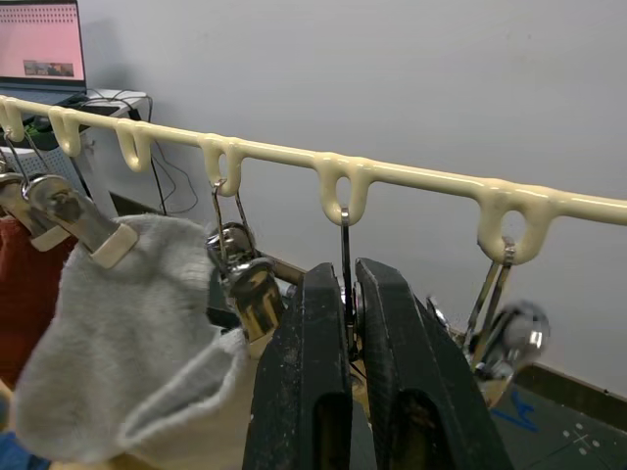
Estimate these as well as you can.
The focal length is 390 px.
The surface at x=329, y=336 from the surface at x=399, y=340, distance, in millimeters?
12 mm
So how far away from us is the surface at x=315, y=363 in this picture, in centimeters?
6.3 cm
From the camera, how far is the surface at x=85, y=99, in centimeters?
100.3 cm
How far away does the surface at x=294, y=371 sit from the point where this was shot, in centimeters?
6.3 cm
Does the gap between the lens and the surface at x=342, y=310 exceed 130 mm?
No
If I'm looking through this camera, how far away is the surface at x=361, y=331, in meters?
0.090 m
